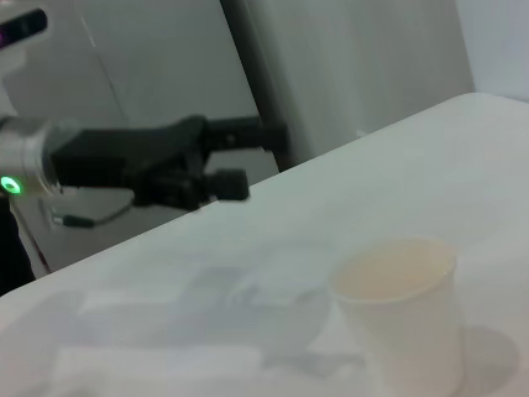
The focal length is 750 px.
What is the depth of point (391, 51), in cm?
152.7
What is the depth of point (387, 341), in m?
0.42
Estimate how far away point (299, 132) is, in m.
2.30
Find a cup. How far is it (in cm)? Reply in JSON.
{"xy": [401, 312], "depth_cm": 41.2}
